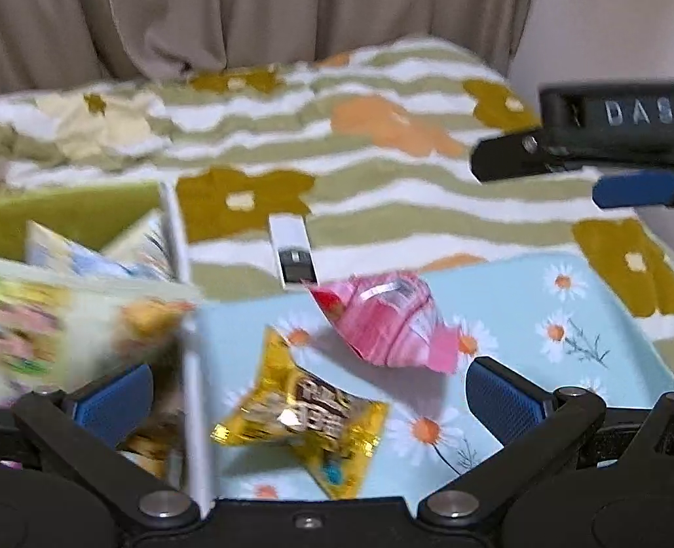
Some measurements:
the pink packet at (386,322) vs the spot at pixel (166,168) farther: the spot at pixel (166,168)
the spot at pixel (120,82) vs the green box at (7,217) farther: the spot at pixel (120,82)
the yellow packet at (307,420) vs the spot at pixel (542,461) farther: the yellow packet at (307,420)
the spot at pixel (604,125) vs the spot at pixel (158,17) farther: the spot at pixel (158,17)
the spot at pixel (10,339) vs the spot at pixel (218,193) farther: the spot at pixel (218,193)
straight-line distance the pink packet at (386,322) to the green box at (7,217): 29.7 cm
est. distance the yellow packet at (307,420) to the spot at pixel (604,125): 22.8 cm
